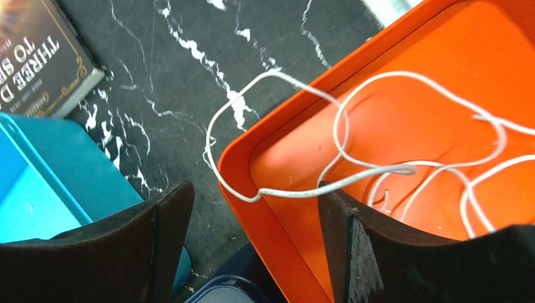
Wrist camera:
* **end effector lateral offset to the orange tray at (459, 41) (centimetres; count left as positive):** -12
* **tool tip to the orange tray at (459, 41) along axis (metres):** 0.07
